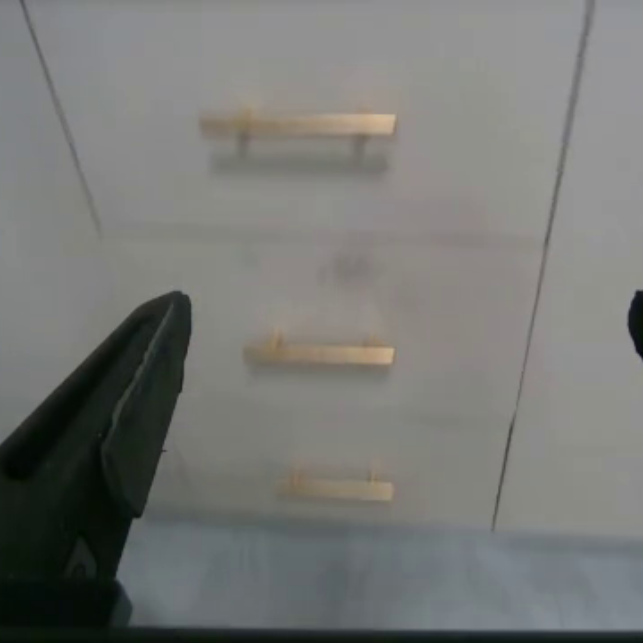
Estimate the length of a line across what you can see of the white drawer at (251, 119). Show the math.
Physical size: about 39.0 cm
Edges: (68, 119), (563, 119)
Size in pixels = 563 - 68 = 495 px
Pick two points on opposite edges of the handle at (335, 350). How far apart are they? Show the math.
Physical size: about 15.6 cm
Edges: (245, 347), (393, 352)
Size in pixels = sqrt((393 - 245)^2 + (352 - 347)^2) = 148 px
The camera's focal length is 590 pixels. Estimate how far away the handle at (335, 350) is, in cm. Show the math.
Distance from the camera = focal length * physical size / size in pixels = 590 * 15.6 / 148 = 62.2 cm
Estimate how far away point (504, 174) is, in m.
0.47
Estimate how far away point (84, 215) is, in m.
0.53
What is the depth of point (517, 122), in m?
0.44
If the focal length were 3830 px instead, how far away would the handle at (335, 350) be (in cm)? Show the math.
Distance from the camera = focal length * physical size / size in pixels = 3830 * 15.6 / 148 = 403.7 cm
